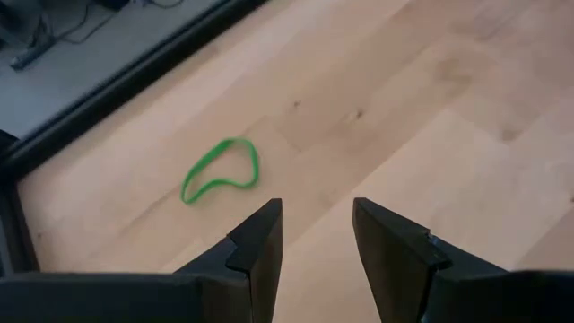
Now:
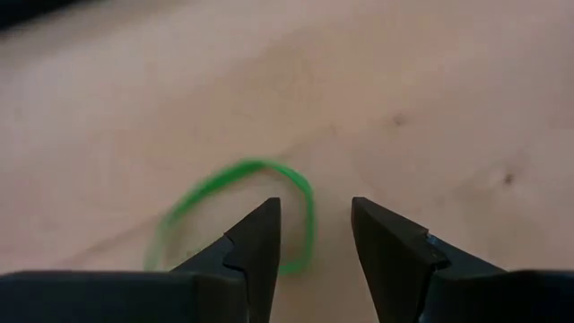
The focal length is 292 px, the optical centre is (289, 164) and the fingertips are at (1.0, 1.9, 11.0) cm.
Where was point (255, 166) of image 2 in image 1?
[229, 142]
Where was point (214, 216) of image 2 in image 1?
[210, 173]
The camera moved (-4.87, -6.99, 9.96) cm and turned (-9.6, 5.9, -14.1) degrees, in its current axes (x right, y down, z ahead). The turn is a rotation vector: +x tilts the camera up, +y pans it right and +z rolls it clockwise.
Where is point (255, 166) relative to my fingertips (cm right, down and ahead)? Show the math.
In image 1: (229, 142)
Lens distortion: small
With the camera's turn undone = (229, 142) rotated by (9.6, -5.9, 14.1) degrees = (209, 72)
Disparity in y = 72 − 166 = -94 px
Pixels from centre = 72 − 164 = -92 px
Depth = (focal length × move down − pixels from centre × move ahead) ÷ disparity = (292 × (-6.99) − (-92) × 9.96) ÷ (-94) = (-2041.08 − (-916.32)) ÷ (-94) = -1124.76 ÷ (-94) = 12.0 cm
Right of the camera = (x − centre x) × depth ÷ focal length = (255 − 289) × 12.0 ÷ 292 = -1.4 cm
Down from the camera = (y − centre y) × depth ÷ focal length = (166 − 164) × 12.0 ÷ 292 = 0.1 cm
From the fingertips = (right, down, depth) − fingertips = (-1.4, 0.1, 12.0) − (1.0, 1.9, 11.0) = (-2.4, -1.8, 1.0) cm
Between the fingers? no
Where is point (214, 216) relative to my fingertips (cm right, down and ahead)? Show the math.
In image 1: (210, 173)
Lens distortion: small
With the camera's turn undone = (210, 173) rotated by (9.6, -5.9, 14.1) degrees = (182, 99)
Disparity in y = 99 − 216 = -117 px
Pixels from centre = 99 − 164 = -65 px
Depth = (focal length × move down − pixels from centre × move ahead) ÷ disparity = (292 × (-6.99) − (-65) × 9.96) ÷ (-117) = (-2041.08 − (-647.4)) ÷ (-117) = -1393.68 ÷ (-117) = 11.9 cm
Right of the camera = (x − centre x) × depth ÷ focal length = (214 − 289) × 11.9 ÷ 292 = -3.1 cm
Down from the camera = (y − centre y) × depth ÷ focal length = (216 − 164) × 11.9 ÷ 292 = 2.1 cm
From the fingertips = (right, down, depth) − fingertips = (-3.1, 2.1, 11.9) − (1.0, 1.9, 11.0) = (-4.1, 0.2, 0.9) cm
Between the fingers? maybe
